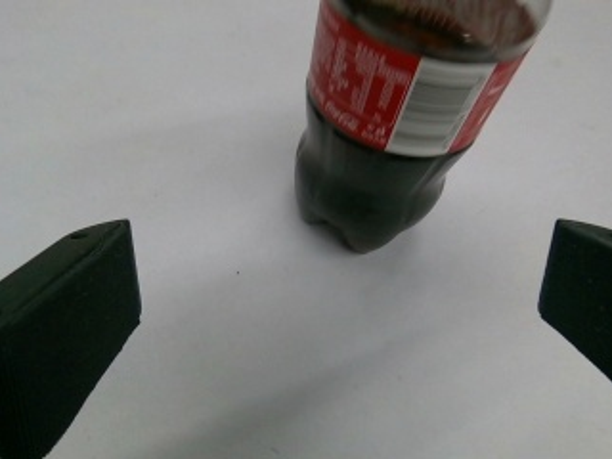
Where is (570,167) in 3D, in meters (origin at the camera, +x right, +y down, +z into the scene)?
(0.153, -0.036, 0.236)

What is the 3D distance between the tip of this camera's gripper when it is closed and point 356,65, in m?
0.054

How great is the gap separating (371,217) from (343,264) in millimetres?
31

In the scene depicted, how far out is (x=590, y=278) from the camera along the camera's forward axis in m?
0.082

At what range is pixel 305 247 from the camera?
7.30 inches

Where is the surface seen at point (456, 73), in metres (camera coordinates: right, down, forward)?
(0.040, -0.042, 0.110)

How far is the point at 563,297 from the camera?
0.089 meters

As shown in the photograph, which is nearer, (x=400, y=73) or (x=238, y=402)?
(x=400, y=73)

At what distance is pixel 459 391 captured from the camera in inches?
6.20

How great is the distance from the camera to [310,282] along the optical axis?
0.580 ft

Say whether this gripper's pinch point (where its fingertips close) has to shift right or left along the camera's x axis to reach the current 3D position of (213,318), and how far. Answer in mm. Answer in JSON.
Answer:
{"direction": "left", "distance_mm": 48}

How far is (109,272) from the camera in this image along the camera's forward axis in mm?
80

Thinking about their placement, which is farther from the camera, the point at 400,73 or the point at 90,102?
the point at 90,102

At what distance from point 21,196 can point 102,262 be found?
139 millimetres

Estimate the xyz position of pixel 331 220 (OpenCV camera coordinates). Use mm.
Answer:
(11, -4, 171)

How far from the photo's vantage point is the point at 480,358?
166mm

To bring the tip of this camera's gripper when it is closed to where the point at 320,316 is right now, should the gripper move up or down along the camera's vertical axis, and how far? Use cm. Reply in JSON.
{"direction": "down", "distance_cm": 2.8}

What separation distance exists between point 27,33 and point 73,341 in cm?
25.1

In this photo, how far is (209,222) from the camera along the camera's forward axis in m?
0.187

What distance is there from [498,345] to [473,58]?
0.117 m

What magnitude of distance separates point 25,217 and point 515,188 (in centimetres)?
23.7

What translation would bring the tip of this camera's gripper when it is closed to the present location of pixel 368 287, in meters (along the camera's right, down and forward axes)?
(0.015, 0.017, 0.064)

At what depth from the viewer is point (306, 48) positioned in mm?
268

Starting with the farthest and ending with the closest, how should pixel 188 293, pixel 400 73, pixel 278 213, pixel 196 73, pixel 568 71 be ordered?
pixel 568 71 → pixel 196 73 → pixel 278 213 → pixel 188 293 → pixel 400 73

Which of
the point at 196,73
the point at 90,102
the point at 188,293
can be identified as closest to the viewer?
the point at 188,293

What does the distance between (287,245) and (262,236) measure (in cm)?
1.2

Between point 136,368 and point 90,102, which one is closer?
point 136,368
